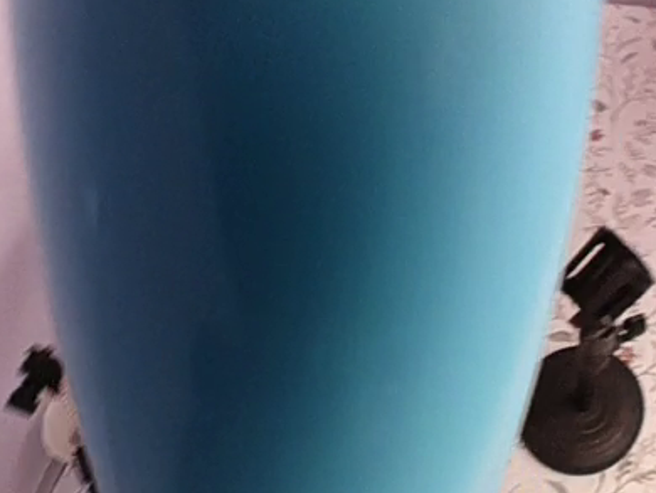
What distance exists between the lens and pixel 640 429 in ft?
1.364

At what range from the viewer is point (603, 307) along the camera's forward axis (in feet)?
0.897

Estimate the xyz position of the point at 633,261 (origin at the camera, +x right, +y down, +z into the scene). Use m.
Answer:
(0.158, 0.007, 0.269)

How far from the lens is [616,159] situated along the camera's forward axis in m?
0.565

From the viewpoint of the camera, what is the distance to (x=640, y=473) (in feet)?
1.305

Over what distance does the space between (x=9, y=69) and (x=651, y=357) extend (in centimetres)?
66.0

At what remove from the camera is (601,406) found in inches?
16.84

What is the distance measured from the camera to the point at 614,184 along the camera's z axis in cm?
55.0

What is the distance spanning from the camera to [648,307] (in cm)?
47.0

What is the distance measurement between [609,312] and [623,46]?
0.532 metres

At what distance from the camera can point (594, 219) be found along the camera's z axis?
21.18 inches

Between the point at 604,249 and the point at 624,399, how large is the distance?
0.726 ft

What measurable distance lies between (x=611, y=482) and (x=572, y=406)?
0.073 metres

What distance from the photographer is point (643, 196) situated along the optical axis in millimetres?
532

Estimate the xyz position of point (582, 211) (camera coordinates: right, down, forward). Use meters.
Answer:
(0.260, -0.037, 0.548)

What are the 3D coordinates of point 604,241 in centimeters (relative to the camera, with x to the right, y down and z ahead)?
(14.6, -0.3, 28.0)
